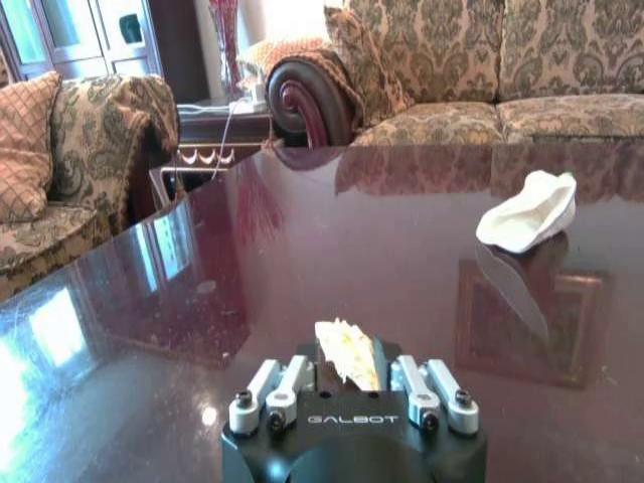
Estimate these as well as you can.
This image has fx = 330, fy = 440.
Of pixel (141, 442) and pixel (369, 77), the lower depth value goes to pixel (141, 442).
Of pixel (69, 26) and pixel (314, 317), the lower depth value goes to pixel (314, 317).
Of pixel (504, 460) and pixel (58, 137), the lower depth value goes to pixel (504, 460).
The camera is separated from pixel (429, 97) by 152.6 cm.
